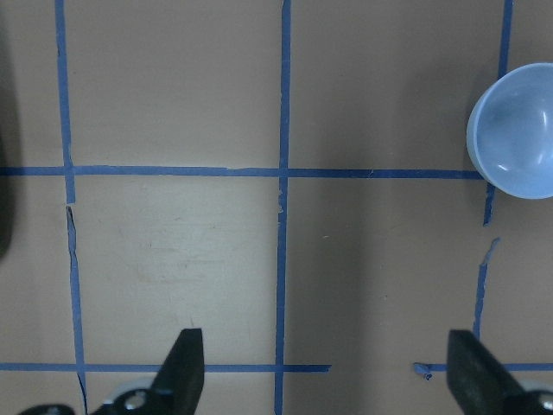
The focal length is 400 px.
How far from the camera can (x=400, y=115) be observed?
0.449 meters

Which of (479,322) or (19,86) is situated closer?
(19,86)

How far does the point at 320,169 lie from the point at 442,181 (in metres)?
0.141

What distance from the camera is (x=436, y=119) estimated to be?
0.450 m

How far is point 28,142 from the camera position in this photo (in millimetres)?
447

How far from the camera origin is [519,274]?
0.481 meters

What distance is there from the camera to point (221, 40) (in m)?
0.433

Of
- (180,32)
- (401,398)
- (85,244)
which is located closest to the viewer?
(180,32)

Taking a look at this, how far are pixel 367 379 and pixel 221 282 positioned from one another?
0.220 m

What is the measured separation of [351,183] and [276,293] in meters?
0.157

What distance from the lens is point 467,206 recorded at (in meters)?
0.466

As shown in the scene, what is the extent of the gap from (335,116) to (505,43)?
7.92 inches

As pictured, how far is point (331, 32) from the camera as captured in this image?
17.07 inches

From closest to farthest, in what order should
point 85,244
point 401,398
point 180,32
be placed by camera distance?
point 180,32 < point 85,244 < point 401,398

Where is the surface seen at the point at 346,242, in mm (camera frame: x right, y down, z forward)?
(79, 39, 471)

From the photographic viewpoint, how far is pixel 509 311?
48.8cm

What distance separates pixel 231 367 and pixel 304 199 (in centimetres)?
22.7

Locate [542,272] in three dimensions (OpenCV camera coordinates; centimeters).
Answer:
(31.7, 7.6, 48.1)

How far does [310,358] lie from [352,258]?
0.443 ft

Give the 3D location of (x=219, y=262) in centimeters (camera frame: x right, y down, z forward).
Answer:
(-6.9, 6.3, 47.2)

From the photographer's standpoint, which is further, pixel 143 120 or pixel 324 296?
pixel 324 296

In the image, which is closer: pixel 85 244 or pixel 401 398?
pixel 85 244

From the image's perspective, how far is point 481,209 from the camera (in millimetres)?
468
